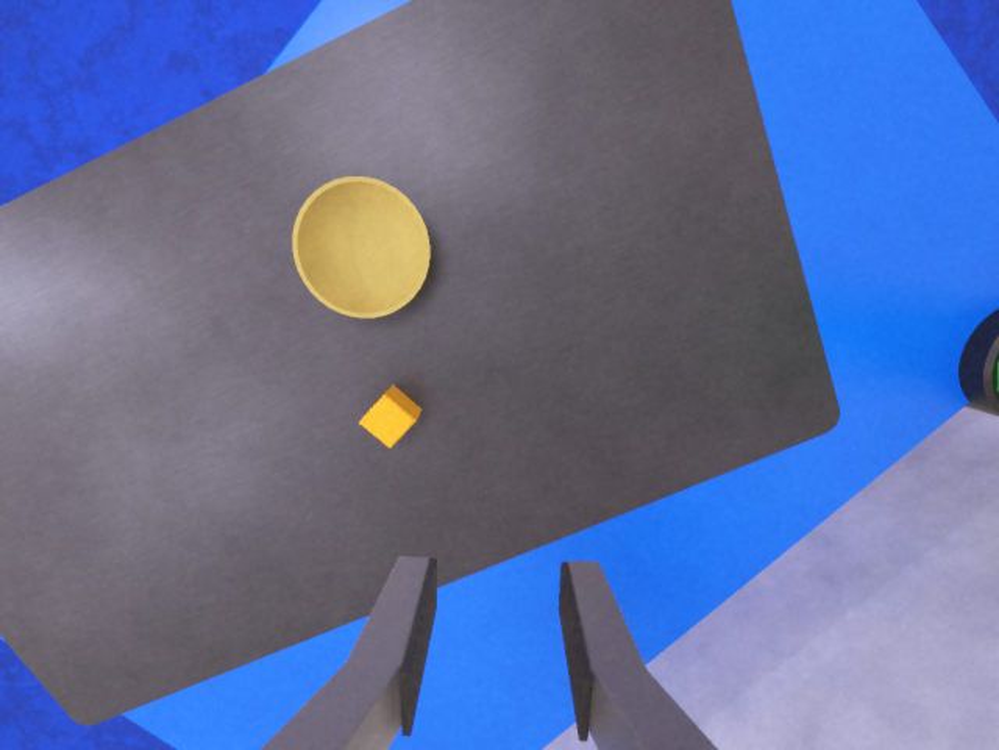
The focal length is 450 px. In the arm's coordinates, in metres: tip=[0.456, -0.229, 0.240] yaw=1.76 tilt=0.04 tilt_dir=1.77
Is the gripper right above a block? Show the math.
Block: at (391, 416)
Spot straight below the gripper: (490, 354)
Error right in the picture ≈ -0.068 m
Error up in the picture ≈ -0.039 m
Picture right, in the arm's axes = (cos(yaw), sin(yaw)) = (cos(1.76), sin(1.76)) = (-0.188, 0.982)
Picture up, in the arm's axes = (-sin(yaw), cos(yaw)) = (-0.982, -0.188)
Move = error right × picture right + error up × picture up = -0.068 × (-0.188, 0.982) + (-0.039) × (-0.982, -0.188) = (0.051, -0.059) m
Goal = tip + move = (0.456, -0.229) + (0.051, -0.059) = (0.507, -0.288) m
Distance to move = √(0.051² + (-0.059)²) = 0.078 m
Lined up (within 0.02 m)? 0.078 ≥ 0.02, so no
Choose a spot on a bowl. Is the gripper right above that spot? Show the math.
Bowl: at (361, 247)
Spot straight below the gripper: (490, 354)
Error right in the picture ≈ -0.089 m
Error up in the picture ≈ 0.072 m
Picture right, in the arm's axes = (cos(yaw), sin(yaw)) = (cos(1.76), sin(1.76)) = (-0.188, 0.982)
Picture up, in the arm's axes = (-sin(yaw), cos(yaw)) = (-0.982, -0.188)
Move = error right × picture right + error up × picture up = -0.089 × (-0.188, 0.982) + 0.072 × (-0.982, -0.188) = (-0.054, -0.101) m
Goal = tip + move = (0.456, -0.229) + (-0.054, -0.101) = (0.402, -0.330) m
Distance to move = √((-0.054)² + (-0.101)²) = 0.115 m
Lined up (within 0.02 m)? 0.115 ≥ 0.02, so no
